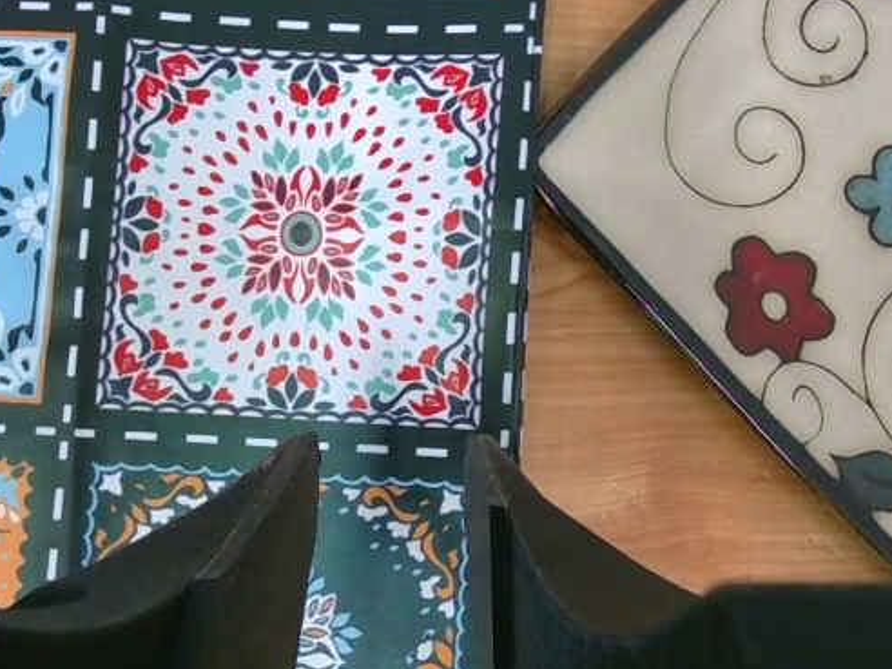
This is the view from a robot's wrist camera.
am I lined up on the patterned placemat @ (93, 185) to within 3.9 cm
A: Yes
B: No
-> B: No
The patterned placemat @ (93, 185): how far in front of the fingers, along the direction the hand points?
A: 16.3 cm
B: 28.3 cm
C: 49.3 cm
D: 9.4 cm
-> D: 9.4 cm
